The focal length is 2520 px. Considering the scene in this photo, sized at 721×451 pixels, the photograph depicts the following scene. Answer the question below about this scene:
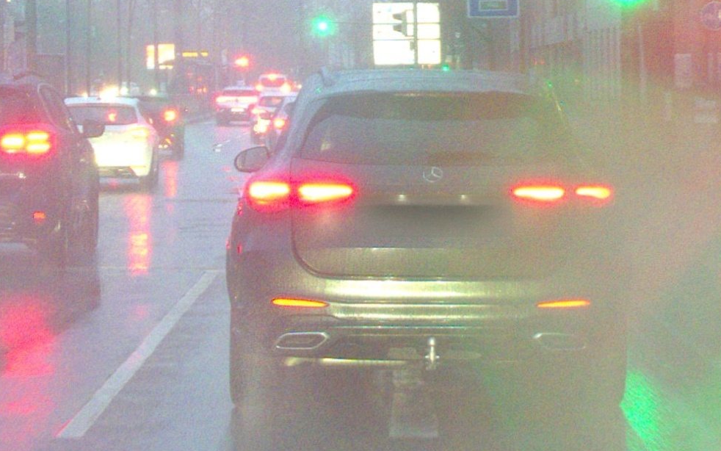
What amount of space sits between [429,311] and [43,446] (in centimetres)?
171

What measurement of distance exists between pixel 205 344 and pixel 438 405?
3.35ft

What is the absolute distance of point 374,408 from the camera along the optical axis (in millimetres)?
10754

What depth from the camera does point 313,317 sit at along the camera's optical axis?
35.1 ft

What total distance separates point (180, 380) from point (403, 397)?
0.95 m

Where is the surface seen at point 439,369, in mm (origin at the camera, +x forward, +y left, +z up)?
(10777, -336, -612)

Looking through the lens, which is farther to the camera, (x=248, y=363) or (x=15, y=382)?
(x=15, y=382)

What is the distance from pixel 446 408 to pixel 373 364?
1.20 ft

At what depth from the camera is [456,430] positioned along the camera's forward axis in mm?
10735

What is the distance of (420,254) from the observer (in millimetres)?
10763

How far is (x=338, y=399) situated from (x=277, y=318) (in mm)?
429

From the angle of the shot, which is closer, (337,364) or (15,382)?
(337,364)

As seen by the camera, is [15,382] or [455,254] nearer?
[455,254]

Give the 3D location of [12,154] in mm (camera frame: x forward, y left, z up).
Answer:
(20150, 2757, 564)

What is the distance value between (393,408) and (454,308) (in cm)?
51

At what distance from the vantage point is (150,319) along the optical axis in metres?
10.7

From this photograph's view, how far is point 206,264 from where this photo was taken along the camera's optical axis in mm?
10708

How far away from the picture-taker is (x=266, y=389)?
1077cm

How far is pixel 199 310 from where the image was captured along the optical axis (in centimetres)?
1080

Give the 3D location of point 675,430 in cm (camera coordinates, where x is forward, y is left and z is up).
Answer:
(1068, -134, -86)

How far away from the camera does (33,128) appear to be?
66.4 feet
